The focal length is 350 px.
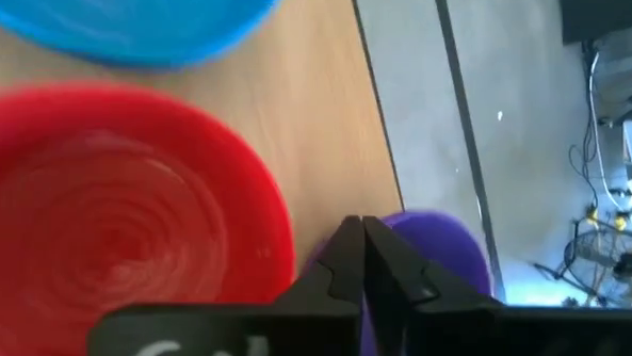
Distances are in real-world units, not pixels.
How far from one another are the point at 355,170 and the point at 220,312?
211mm

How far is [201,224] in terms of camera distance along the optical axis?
174 mm

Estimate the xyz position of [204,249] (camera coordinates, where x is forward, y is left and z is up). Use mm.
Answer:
(174, 56, -36)

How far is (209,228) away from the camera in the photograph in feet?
0.573

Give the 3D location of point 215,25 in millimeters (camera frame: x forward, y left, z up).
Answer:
(177, 52, 79)

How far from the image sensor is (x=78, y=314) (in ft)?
0.493

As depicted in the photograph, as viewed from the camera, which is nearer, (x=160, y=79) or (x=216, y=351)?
(x=216, y=351)

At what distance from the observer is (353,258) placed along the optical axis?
2.90 inches

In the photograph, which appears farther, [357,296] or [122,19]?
[122,19]

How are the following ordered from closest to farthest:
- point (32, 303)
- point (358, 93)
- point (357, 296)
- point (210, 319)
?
1. point (210, 319)
2. point (357, 296)
3. point (32, 303)
4. point (358, 93)

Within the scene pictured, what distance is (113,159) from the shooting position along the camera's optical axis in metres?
0.160

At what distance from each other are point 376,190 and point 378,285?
6.75 inches

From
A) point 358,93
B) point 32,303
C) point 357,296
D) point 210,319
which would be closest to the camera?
point 210,319

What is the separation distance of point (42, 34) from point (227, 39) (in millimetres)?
70

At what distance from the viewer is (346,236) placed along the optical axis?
0.085m

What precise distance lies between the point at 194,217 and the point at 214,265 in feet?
0.086

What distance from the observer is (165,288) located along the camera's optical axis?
6.56 inches

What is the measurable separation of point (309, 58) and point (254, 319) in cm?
22.2

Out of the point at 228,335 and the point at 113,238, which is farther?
the point at 113,238

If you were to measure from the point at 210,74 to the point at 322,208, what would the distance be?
0.348 ft

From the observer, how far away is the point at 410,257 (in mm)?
75

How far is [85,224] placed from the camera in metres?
0.156

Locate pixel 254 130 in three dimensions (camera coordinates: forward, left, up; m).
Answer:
(0.207, 0.037, 0.029)
